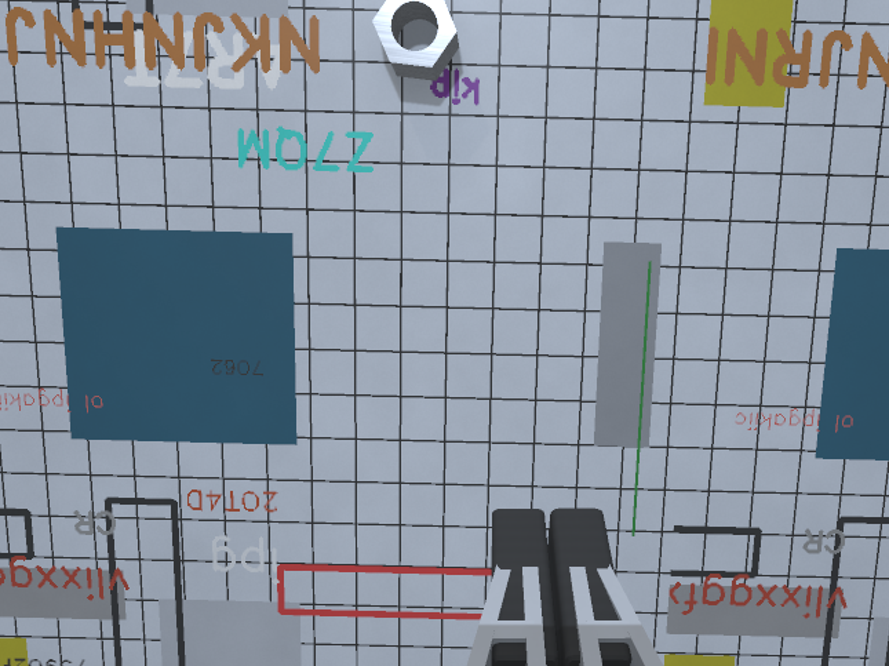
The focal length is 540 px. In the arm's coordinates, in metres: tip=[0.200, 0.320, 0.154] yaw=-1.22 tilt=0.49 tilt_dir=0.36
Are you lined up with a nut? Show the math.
Nut: pixel (408, 11)
Spot straight below the gripper: (520, 403)
Error right in the image ≈ -0.041 m
Error up in the image ≈ 0.146 m
Image right, in the arm's axes = (cos(yaw), sin(yaw)) = (cos(-1.22), sin(-1.22)) = (0.344, -0.939)
Image up, in the arm's axes = (-sin(yaw), cos(yaw)) = (0.939, 0.344)
Move = error right × image right + error up × image up = -0.041 × (0.344, -0.939) + 0.146 × (0.939, 0.344) = (0.123, 0.089) m
Target = tip + move = (0.200, 0.320) + (0.123, 0.089) = (0.323, 0.409) m
Distance to move = √(0.123² + 0.089²) = 0.152 m
Lined up (within 0.02 m)? 0.152 ≥ 0.02, so no
